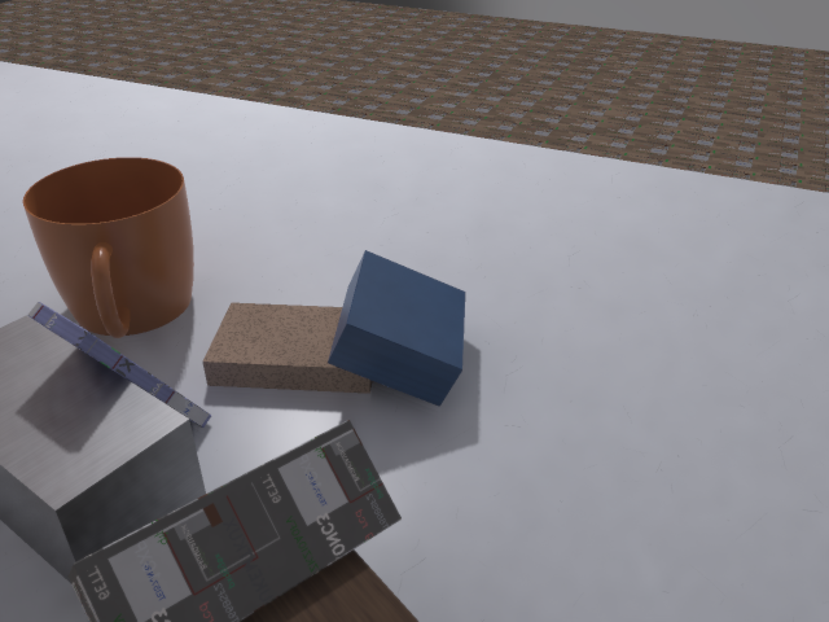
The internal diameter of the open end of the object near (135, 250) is 9.6 centimeters.
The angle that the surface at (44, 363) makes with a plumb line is 90°.
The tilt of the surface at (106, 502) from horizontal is 90°.
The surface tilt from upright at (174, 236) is 2°.
